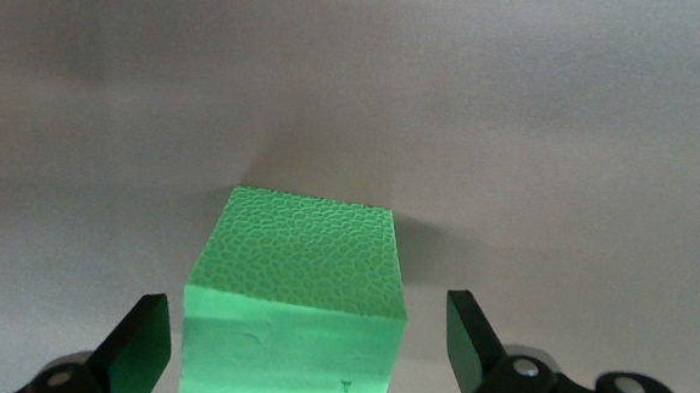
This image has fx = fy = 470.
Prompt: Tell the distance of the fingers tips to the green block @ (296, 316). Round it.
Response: Distance is 4 cm.

